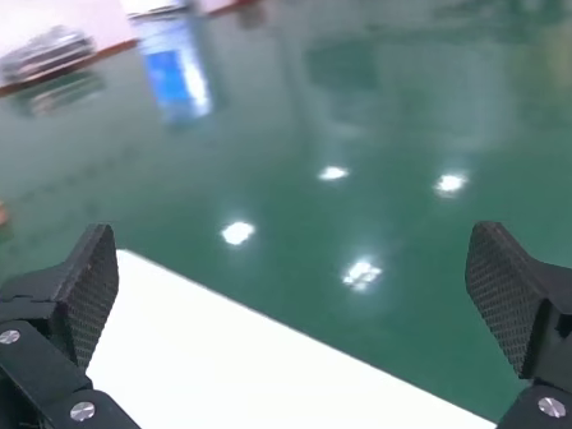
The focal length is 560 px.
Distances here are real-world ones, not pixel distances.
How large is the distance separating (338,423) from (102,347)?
347 mm

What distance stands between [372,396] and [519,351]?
0.441 m

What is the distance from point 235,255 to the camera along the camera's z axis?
8.505 ft

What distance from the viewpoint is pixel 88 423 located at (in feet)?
0.256

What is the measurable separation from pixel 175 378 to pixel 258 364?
9.8 centimetres

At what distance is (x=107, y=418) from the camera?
0.079 m

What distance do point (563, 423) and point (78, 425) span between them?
6.8cm

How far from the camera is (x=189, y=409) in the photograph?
58.7cm

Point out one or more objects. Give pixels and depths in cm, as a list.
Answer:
- table [227, 395]: 59.0 cm

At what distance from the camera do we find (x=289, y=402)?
559 mm

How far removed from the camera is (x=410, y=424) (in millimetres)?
503

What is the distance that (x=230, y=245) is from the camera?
267.3 centimetres

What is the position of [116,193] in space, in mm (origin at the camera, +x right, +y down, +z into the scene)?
(-1089, -136, 3527)

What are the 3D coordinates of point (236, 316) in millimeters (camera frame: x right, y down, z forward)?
(-62, 127, 696)

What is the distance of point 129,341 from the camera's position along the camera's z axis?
0.711 m
